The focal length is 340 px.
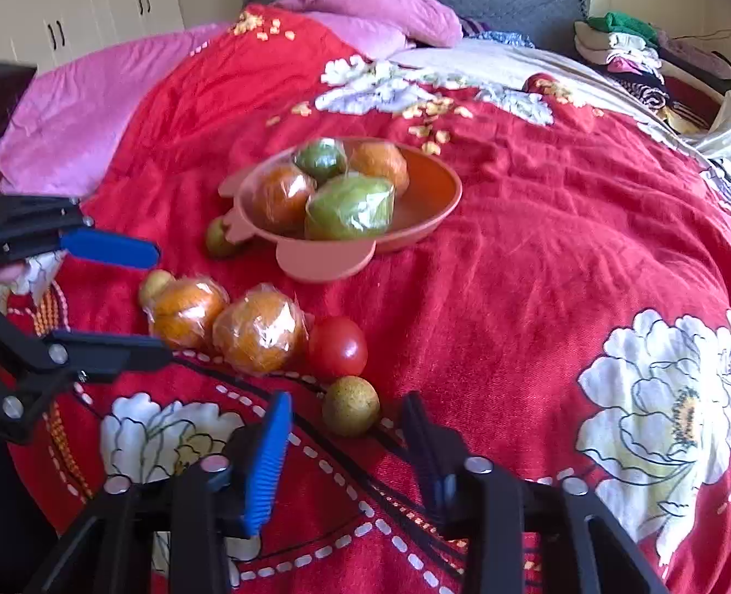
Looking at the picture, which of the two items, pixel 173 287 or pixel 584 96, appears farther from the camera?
pixel 584 96

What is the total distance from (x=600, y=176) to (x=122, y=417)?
354 millimetres

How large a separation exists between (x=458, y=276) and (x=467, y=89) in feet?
1.16

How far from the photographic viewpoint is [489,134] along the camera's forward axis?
10.66 inches

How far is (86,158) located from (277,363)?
0.40 metres

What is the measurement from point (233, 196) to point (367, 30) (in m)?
0.64

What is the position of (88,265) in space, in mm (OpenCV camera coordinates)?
(-208, -28, 190)

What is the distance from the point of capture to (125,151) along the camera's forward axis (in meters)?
0.32

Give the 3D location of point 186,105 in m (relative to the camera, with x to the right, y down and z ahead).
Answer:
(-0.222, -0.249, 0.334)

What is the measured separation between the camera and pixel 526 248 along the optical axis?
0.16 metres

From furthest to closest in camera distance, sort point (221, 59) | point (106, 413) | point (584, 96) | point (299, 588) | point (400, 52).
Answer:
point (400, 52) > point (584, 96) > point (221, 59) > point (106, 413) > point (299, 588)

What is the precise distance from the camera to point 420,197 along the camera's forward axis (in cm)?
20.9

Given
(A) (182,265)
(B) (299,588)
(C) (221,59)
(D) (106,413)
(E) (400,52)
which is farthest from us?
(E) (400,52)

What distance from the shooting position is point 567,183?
0.22m

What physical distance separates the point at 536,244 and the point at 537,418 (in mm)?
96

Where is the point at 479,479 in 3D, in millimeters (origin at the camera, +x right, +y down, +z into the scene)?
(28, 43, 68)

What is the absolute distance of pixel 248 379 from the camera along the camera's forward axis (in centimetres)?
14.2

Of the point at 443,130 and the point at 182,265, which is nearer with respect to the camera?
the point at 182,265

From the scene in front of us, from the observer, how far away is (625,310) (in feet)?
0.43

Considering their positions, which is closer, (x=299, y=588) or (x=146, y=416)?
(x=299, y=588)

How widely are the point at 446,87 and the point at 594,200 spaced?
291 mm

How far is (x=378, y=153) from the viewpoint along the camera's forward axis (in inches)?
7.81

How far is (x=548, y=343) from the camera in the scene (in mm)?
129
